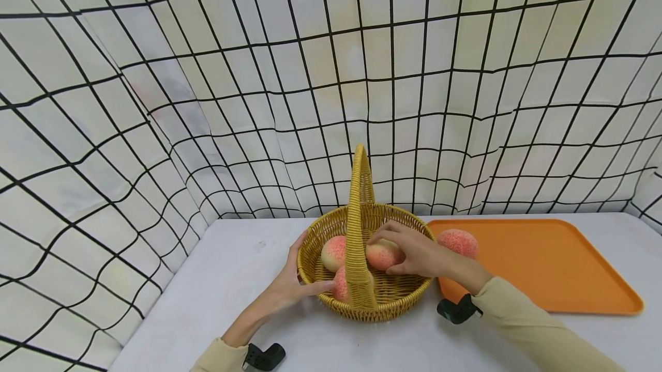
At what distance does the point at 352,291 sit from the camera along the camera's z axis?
0.32 m

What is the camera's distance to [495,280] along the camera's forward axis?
324 millimetres

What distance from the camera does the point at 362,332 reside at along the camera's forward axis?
0.41 metres

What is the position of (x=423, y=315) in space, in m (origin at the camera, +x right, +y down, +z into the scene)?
(0.138, 0.245, 0.426)

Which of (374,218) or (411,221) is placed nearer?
(411,221)

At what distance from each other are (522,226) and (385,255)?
335 mm

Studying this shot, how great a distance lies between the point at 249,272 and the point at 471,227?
1.604 ft

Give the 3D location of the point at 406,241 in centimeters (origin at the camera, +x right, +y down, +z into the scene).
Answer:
(10.3, 10.0, 40.3)

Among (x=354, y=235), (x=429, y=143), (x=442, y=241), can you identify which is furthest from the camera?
(x=429, y=143)

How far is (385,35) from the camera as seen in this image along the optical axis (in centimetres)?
40.2

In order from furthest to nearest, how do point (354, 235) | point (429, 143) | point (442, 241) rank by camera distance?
point (429, 143) > point (442, 241) > point (354, 235)

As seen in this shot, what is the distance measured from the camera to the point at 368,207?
0.55 metres

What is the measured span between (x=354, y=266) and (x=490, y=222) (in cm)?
43.7

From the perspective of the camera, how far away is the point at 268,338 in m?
0.41

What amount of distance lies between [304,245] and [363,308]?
180 mm

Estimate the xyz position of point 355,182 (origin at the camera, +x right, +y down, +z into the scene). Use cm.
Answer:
(1.5, -0.4, 29.6)

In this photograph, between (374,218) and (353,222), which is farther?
(374,218)

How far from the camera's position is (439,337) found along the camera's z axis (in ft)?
1.27

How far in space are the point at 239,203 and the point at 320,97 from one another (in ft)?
1.29

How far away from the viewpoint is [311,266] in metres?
0.49

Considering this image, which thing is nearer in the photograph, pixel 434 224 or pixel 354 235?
pixel 354 235

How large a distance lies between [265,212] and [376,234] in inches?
14.98

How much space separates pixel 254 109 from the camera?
0.52 metres
